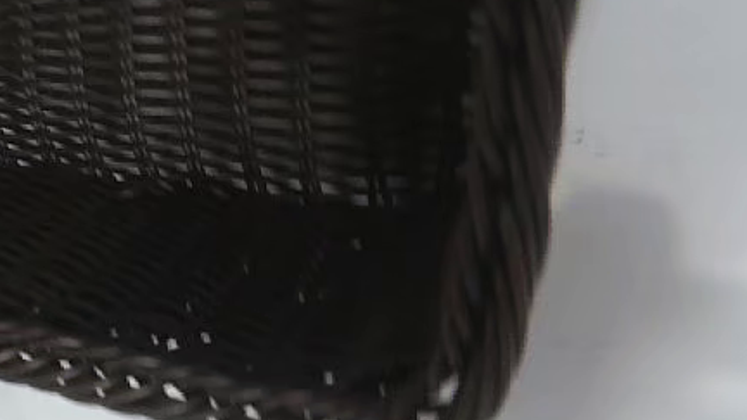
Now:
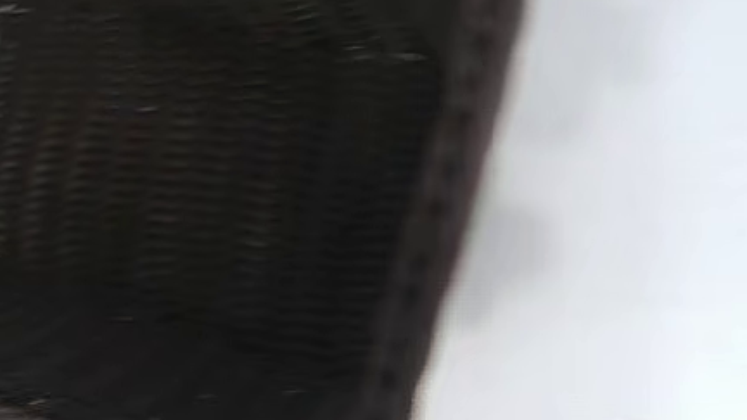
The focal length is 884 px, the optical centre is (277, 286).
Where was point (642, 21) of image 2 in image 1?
out of view
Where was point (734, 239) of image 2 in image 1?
out of view
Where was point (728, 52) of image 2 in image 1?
out of view
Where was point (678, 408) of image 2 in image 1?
out of view
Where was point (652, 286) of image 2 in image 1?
out of view
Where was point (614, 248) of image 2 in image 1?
out of view
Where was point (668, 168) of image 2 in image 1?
out of view
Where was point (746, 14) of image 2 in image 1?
out of view
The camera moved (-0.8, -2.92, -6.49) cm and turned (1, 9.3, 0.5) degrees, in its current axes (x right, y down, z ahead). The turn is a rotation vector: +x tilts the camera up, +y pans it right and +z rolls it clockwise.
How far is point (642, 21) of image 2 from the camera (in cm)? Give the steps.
Same point in image 1: out of view, so can't triangulate
Estimated depth ≈ 31.3 cm
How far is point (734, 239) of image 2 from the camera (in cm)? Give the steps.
Same point in image 1: out of view, so can't triangulate
Estimated depth ≈ 29.4 cm
